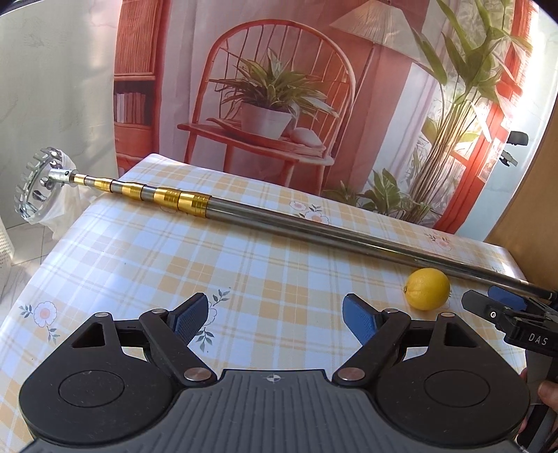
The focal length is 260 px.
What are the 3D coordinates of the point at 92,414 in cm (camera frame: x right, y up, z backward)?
(-4.0, -4.0, -3.7)

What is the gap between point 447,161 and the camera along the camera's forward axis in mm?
609

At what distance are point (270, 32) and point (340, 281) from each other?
59.1 centimetres

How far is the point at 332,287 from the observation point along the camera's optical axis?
11.48 inches

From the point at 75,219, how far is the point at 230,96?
48.8cm

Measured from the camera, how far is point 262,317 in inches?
9.60

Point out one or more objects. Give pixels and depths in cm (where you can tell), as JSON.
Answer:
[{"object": "wooden panel", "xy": [530, 194]}, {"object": "table", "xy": [139, 264], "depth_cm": 25.6}, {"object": "long telescopic fruit-picker pole", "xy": [264, 214], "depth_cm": 33.0}]

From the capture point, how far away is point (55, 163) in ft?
1.085

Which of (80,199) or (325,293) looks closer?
(325,293)

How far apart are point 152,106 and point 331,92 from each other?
513 millimetres

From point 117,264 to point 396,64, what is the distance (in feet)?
2.299

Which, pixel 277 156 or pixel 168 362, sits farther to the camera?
pixel 277 156

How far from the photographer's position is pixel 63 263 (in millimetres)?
225

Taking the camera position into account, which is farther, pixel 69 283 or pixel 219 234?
pixel 219 234

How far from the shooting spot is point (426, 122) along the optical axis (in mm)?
567

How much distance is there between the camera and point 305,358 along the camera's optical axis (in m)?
0.219

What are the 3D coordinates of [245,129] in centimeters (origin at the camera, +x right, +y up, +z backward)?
(-7.9, 29.2, -67.8)

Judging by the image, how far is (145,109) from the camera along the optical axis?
25.80 inches
